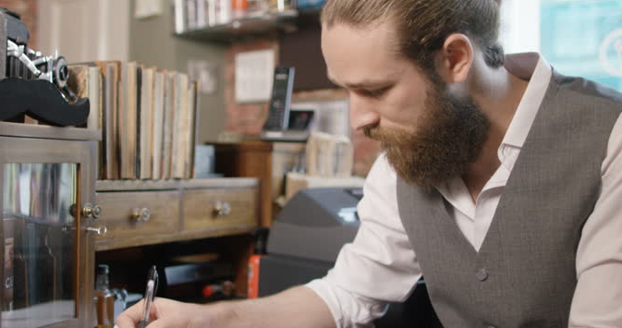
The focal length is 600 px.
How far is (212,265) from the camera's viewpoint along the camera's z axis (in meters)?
1.78

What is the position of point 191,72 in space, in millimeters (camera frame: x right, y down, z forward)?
(-520, -399, 2617)

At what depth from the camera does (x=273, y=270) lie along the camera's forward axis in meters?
1.46

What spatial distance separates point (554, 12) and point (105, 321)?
155cm

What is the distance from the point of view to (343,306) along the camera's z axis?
1089 millimetres

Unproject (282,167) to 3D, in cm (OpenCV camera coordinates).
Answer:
(-9, 1, 193)

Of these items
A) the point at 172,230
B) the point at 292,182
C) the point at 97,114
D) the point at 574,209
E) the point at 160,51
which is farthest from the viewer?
the point at 160,51

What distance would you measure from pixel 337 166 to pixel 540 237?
1149 mm

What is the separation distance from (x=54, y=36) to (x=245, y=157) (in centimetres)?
185

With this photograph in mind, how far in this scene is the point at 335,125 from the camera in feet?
7.41

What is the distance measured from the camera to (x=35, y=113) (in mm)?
1008

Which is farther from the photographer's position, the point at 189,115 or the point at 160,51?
the point at 160,51

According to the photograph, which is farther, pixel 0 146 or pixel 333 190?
pixel 333 190

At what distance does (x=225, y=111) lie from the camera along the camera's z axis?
2703mm

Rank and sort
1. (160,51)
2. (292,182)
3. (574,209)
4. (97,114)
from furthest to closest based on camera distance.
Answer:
(160,51)
(292,182)
(97,114)
(574,209)

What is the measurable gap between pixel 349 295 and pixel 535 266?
35 cm

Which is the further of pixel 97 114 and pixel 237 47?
pixel 237 47

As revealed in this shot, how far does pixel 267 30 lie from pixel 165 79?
1058mm

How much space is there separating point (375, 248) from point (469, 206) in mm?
199

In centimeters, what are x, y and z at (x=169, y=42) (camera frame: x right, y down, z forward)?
(-61, -53, 261)

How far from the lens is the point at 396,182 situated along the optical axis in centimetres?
114

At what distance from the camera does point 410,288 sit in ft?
3.78

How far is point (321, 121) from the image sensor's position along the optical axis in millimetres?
2305
